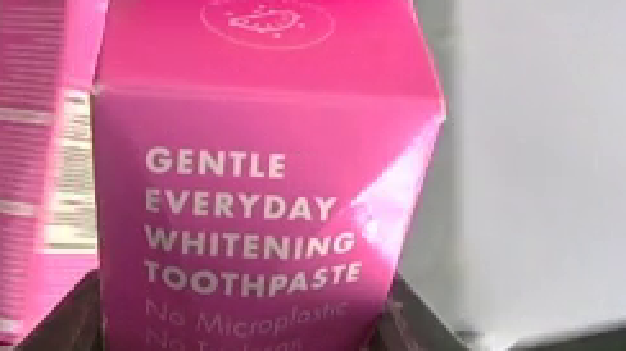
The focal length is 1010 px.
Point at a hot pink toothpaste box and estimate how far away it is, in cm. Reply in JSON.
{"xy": [270, 103], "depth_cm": 10.1}
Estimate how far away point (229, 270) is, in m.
0.112
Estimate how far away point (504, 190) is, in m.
0.806
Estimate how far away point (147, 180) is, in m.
0.105
